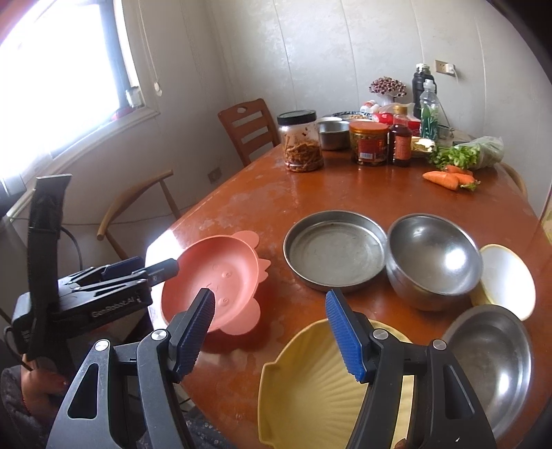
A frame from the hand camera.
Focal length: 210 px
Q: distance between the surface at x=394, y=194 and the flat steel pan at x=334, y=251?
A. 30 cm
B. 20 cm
B
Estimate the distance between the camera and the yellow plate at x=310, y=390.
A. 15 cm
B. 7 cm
A
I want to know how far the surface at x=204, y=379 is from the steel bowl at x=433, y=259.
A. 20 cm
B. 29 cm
B
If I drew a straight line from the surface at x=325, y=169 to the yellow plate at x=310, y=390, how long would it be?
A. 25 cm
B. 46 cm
B
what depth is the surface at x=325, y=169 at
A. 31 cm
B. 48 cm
B
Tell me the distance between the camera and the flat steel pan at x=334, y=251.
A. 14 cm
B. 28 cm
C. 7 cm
B
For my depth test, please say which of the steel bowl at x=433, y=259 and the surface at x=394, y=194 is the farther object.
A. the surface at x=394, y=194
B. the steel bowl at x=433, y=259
A
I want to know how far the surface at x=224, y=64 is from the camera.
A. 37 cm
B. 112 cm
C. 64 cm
B
